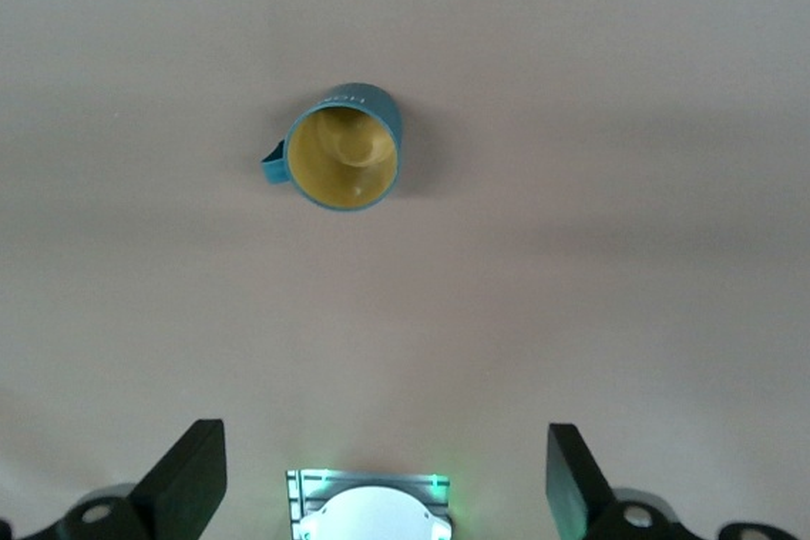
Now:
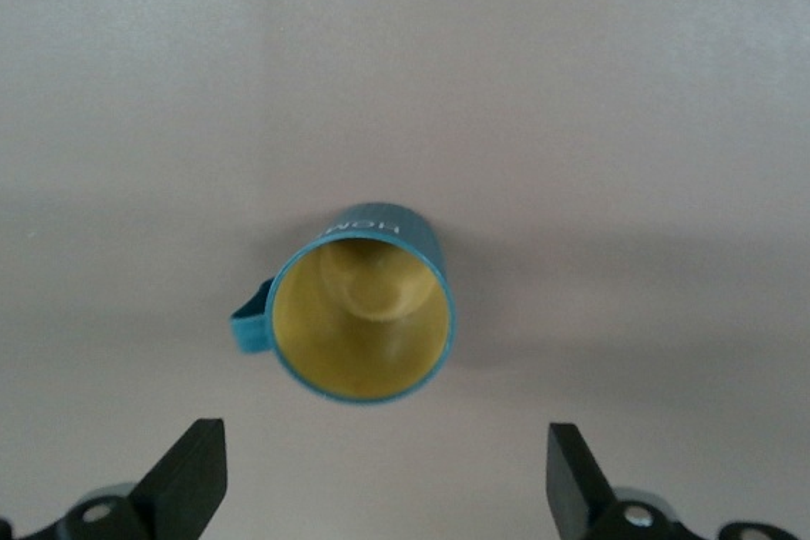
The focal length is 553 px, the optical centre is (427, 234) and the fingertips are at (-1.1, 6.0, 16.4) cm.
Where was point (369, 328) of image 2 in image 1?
[352, 171]
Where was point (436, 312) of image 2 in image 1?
[392, 158]
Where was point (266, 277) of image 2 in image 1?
[281, 137]
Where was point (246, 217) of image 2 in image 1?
[263, 96]
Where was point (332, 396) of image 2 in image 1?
[329, 207]
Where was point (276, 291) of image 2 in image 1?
[289, 143]
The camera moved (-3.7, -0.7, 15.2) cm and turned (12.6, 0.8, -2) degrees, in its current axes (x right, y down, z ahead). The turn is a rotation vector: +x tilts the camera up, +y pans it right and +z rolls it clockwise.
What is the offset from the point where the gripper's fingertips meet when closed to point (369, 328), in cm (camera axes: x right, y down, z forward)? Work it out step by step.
Match in image 1: (352, 171)
Lens distortion: small
Without the rotation = (352, 171) rotated by (-12.6, -0.8, 2) degrees = (344, 290)
Disparity in y = 290 - 328 = -38 px
Pixels from centre = 290 - 234 = 56 px
Depth = (focal length * move down - pixels from centre * move ahead) / disparity = (553 * (-0.7) - 56 * 15.2) / (-38) = (-387.1 - 851.2) / (-38) = -1238.3 / (-38) = 32.6 cm
Right of the camera = (x - centre x) * depth / focal length = (369 - 427) * 32.6 / 553 = -3.4 cm
Down from the camera = (y - centre y) * depth / focal length = (328 - 234) * 32.6 / 553 = 5.5 cm
Offset = (right, down, depth) - fingertips = (-3.4, 5.5, 32.6) - (-1.1, 6.0, 16.4) = (-2.3, -0.5, 16.2) cm
Would the fingertips close on that exact spot? no
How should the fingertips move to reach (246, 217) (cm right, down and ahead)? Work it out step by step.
Match in image 1: (263, 96)
Lens distortion: small, but the shift is too small to rely on once the turn is undone
Depth by eye ≈ 32.6 cm
Right of the camera = (x - centre x) * depth / focal length = (246 - 427) * 32.6 / 553 = -10.7 cm
Down from the camera = (y - centre y) * depth / focal length = (217 - 234) * 32.6 / 553 = -1.0 cm
Offset = (right, down, depth) - fingertips = (-10.7, -1.0, 32.6) - (-1.1, 6.0, 16.4) = (-9.6, -7.0, 16.2) cm
Would the fingertips close on that exact spot? no
